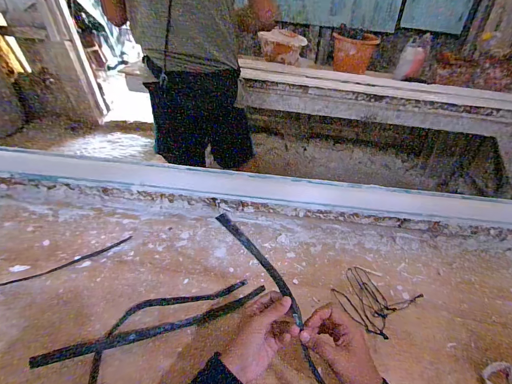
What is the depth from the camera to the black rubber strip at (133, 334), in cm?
45.4
